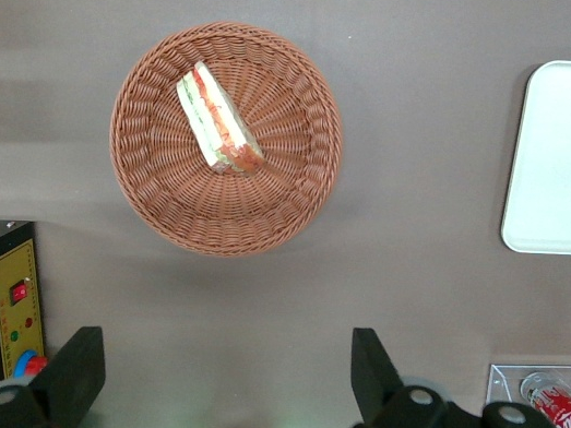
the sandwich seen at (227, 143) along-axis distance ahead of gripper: 31.1 cm.
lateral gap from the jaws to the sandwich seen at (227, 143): Left by 2.4 cm.
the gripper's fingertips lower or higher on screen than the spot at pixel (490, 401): Higher.
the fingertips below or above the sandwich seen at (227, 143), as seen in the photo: Below.
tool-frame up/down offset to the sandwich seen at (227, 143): Up by 6.2 cm.
